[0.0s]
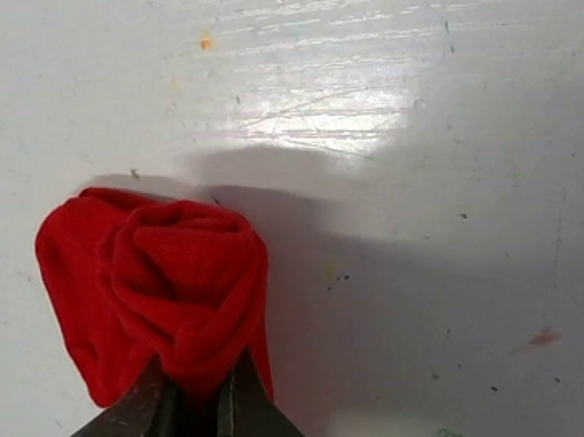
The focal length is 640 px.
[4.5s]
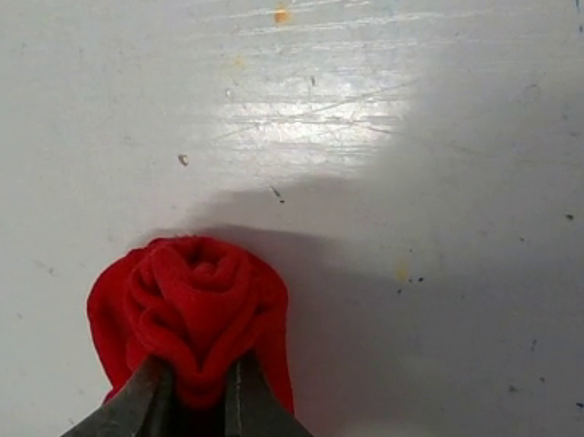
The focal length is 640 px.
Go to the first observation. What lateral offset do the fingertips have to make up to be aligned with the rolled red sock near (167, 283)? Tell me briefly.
8 millimetres to the left.
